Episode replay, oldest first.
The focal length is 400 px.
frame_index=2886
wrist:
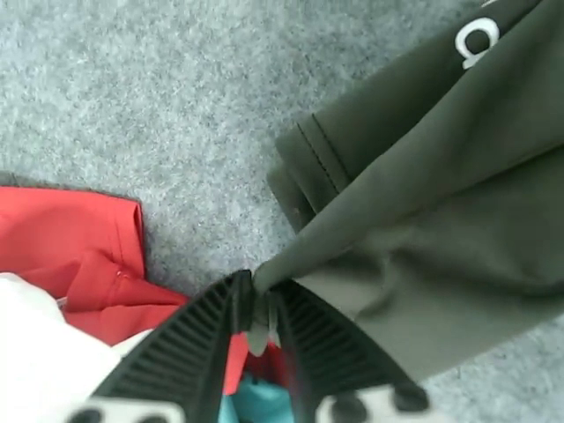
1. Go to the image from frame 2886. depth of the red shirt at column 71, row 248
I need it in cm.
19.1 centimeters
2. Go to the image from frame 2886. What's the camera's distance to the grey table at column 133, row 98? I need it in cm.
17.5 centimeters
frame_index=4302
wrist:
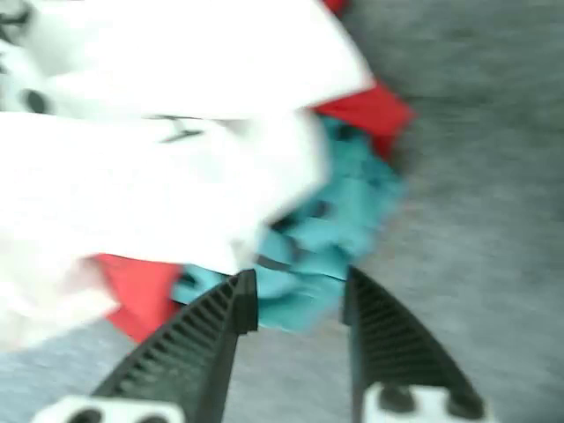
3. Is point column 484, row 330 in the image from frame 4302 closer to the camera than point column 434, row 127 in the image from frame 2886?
no
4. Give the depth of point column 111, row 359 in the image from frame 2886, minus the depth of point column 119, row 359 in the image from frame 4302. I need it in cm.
-13.9 centimeters
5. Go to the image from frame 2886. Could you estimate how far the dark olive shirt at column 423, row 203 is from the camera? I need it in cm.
13.6 centimeters
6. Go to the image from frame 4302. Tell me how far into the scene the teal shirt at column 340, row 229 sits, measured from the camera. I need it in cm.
17.5 centimeters
